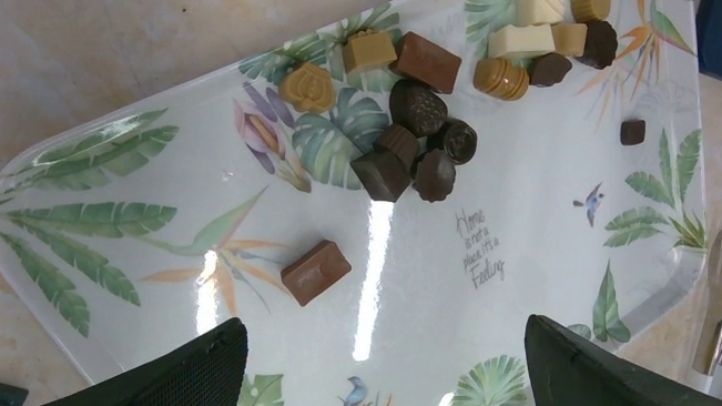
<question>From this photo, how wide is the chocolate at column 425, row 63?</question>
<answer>2.1 cm</answer>
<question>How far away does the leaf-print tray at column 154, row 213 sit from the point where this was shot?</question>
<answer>23.8 cm</answer>
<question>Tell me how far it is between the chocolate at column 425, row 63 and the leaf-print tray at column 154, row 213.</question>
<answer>16.2 cm</answer>
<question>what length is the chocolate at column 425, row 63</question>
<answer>3.7 cm</answer>
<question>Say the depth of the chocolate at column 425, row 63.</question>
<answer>25.9 cm</answer>
